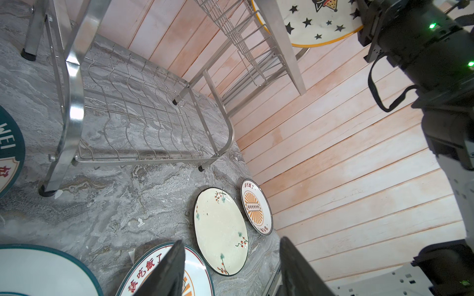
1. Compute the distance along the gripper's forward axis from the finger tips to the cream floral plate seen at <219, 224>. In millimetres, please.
Roughly 243 mm
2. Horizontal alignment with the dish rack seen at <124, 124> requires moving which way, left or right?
Left
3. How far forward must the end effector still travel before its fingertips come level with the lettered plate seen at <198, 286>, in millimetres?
Roughly 106 mm
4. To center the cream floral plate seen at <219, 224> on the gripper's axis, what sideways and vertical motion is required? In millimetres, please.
34 mm to the left / 266 mm down
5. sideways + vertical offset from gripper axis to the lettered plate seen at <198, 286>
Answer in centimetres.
6.4 cm to the left / 25.8 cm down
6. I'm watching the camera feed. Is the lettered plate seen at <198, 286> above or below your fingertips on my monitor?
Below
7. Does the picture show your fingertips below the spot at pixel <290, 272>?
No
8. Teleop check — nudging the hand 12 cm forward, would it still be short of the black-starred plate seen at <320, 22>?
Yes
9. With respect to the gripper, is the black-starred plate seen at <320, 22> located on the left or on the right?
Right
